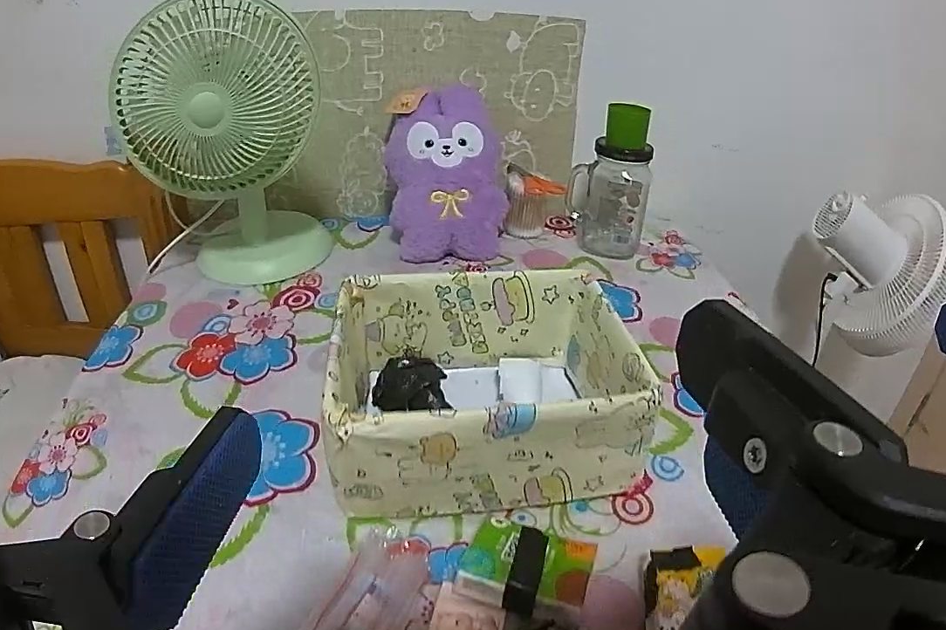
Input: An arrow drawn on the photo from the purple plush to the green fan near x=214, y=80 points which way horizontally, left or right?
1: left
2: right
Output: 1
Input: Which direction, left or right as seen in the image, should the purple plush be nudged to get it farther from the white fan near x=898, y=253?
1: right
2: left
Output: 2
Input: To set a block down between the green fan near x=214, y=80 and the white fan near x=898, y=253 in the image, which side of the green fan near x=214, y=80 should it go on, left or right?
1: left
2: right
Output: 2
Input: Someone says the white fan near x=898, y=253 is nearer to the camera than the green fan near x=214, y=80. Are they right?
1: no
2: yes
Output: 1
